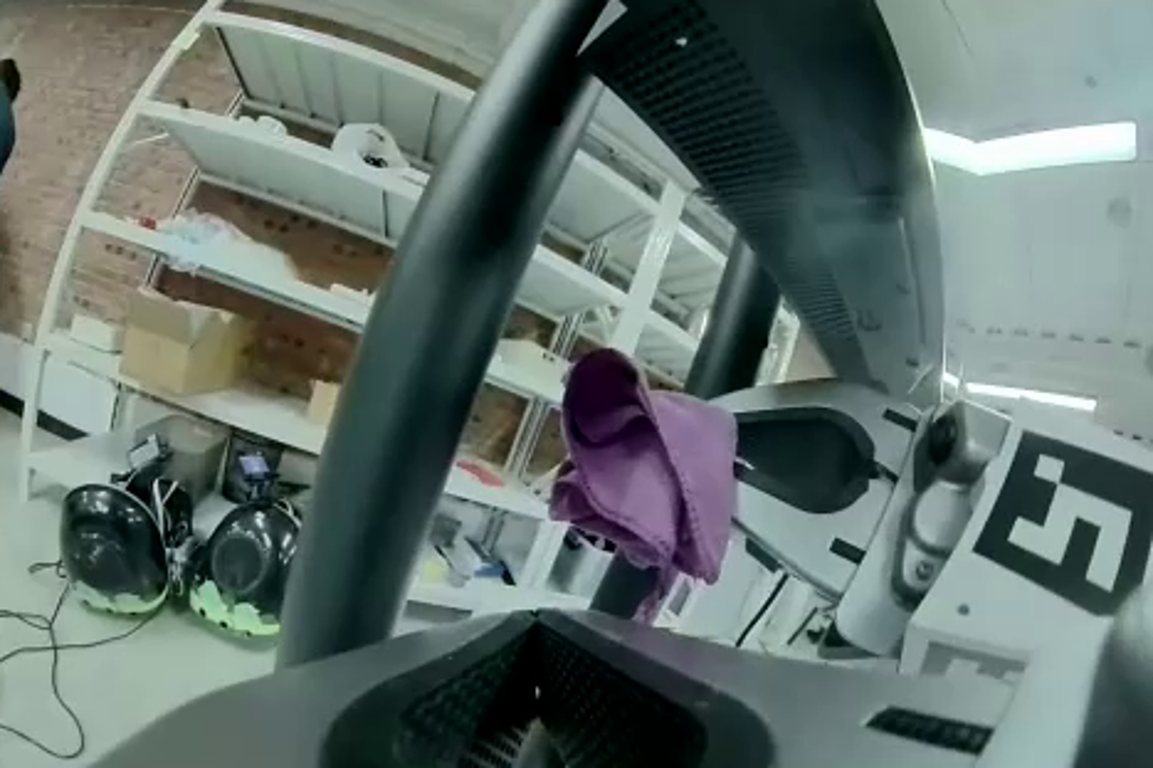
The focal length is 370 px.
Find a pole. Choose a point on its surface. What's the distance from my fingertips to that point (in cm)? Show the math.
Where the fingertips would meet: at (552, 607), depth ≈ 11.0 cm
Pole: at (450, 280), depth ≈ 12.1 cm
Ahead = object depth − fingertip depth = 12.1 − 11.0 = 1.1 cm
Right of the fingertips ≈ -3.4 cm
Down from the fingertips ≈ -10.6 cm
Distance = √(ahead² + right² + down²) = √(1.1² + (-3.4)² + (-10.6)²) = 11.2 cm
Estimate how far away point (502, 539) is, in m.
1.959
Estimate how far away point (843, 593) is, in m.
0.104
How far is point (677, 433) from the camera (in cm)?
13.9
